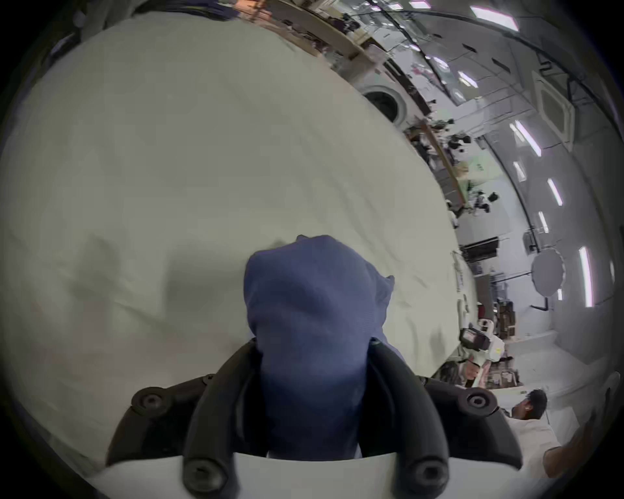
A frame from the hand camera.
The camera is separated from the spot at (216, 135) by 15.6 cm.
